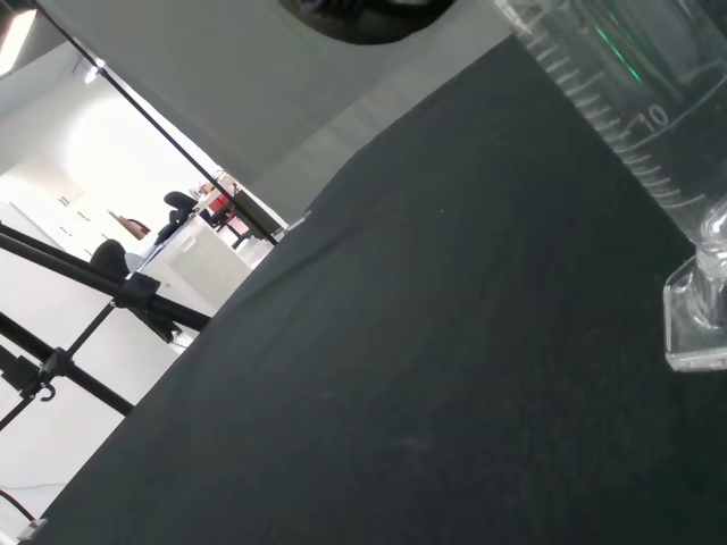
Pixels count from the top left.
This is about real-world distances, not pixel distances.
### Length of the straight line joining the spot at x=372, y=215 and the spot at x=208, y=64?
5.5 feet.

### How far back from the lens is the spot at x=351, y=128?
6.5 feet.

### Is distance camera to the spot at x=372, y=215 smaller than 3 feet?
Yes.

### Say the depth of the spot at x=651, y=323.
0.6 feet.

